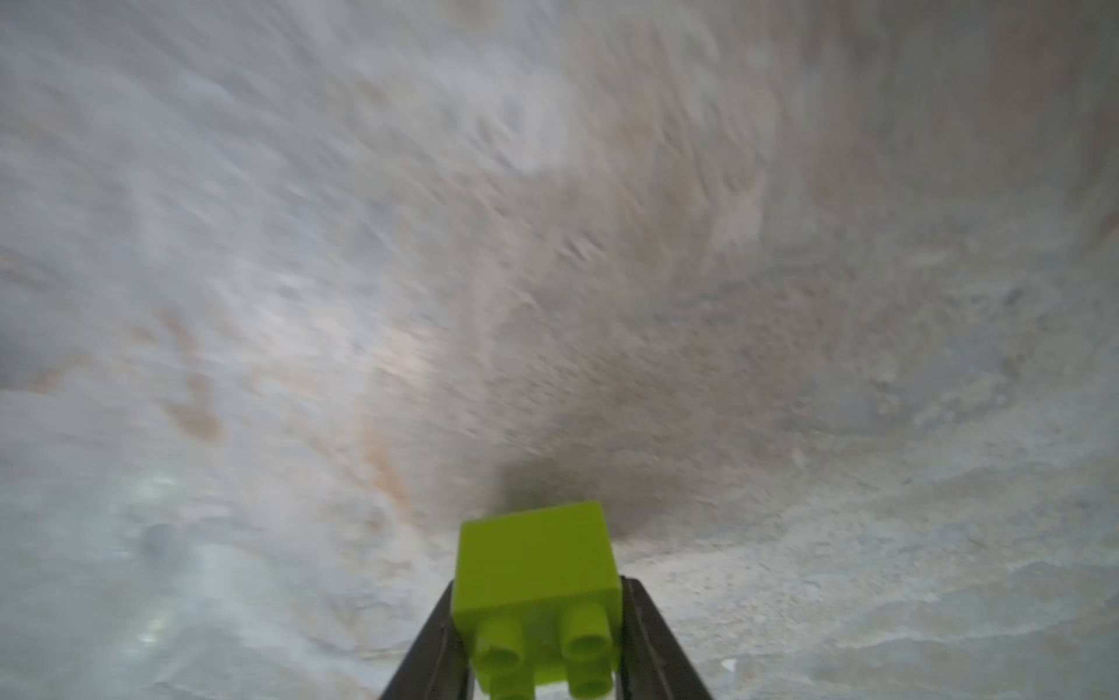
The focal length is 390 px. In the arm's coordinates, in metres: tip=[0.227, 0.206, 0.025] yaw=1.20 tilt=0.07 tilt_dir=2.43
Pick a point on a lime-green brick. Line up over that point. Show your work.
Lime-green brick: at (539, 563)
Going straight down, the gripper lands at: (544, 594)
Gap right in the picture ~ -0.002 m
Gap up in the picture ~ 0.021 m
Picture right, in the arm's axes = (cos(yaw), sin(yaw)) = (cos(1.20), sin(1.20)) = (0.362, 0.932)
Picture up, in the arm's axes = (-sin(yaw), cos(yaw)) = (-0.932, 0.362)
Move = gap right * picture right + gap up * picture up = -0.002 * (0.362, 0.932) + 0.021 * (-0.932, 0.362) = (-0.020, 0.006) m
Target = tip + move = (0.227, 0.206) + (-0.020, 0.006) = (0.207, 0.212) m
Length of the move = sqrt((-0.020)**2 + 0.006**2) = 0.021 m
Lined up to begin with (within 0.02 m)? 0.021 >= 0.02, so no
